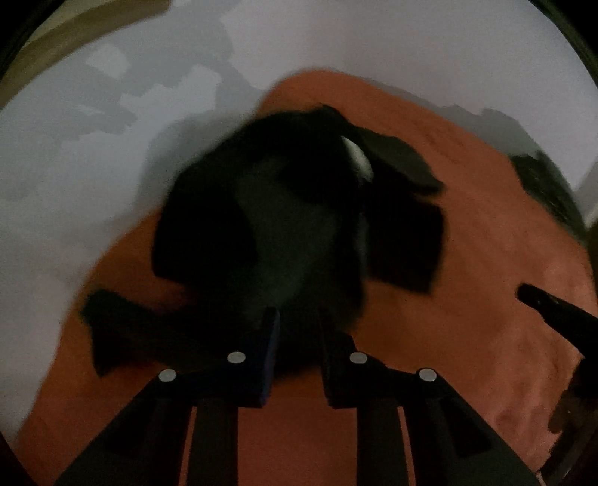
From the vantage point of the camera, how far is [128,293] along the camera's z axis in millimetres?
265

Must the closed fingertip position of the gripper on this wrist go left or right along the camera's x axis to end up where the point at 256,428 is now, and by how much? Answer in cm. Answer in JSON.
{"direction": "left", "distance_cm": 4.3}

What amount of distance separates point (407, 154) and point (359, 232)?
26.0 centimetres

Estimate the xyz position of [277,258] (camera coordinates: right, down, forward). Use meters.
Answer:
(-0.020, 0.007, 0.232)

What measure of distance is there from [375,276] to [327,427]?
0.637 ft

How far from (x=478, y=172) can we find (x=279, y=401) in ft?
2.253

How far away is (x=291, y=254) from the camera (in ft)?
0.764

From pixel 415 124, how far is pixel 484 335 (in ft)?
1.958

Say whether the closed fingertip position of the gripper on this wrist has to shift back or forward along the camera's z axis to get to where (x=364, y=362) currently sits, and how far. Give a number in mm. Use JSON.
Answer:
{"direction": "back", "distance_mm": 54}

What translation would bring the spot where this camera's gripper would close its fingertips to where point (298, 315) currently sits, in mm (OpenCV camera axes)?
(2, 30, 94)

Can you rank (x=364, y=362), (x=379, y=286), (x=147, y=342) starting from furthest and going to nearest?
1. (x=379, y=286)
2. (x=147, y=342)
3. (x=364, y=362)

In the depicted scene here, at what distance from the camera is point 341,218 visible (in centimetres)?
25.3

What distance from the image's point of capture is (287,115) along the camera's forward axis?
274 mm

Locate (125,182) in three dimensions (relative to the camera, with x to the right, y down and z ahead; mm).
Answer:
(-272, -107, 275)

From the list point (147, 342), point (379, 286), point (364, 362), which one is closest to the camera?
point (364, 362)

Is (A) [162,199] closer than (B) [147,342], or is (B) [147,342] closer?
(B) [147,342]

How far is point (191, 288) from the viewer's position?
0.860 ft

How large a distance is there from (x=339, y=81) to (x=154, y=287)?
80.4 centimetres

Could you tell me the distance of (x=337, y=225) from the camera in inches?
9.90

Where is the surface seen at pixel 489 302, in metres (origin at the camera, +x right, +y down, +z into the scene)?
(0.315, 0.084, 0.272)

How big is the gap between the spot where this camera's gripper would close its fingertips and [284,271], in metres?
0.101

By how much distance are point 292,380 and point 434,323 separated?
198 millimetres

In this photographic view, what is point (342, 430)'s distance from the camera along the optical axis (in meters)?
0.189

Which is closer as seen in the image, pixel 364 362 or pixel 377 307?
pixel 364 362

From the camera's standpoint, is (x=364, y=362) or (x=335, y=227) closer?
(x=364, y=362)

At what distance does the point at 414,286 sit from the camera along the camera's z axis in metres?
0.281

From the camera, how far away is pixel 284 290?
22.7 cm
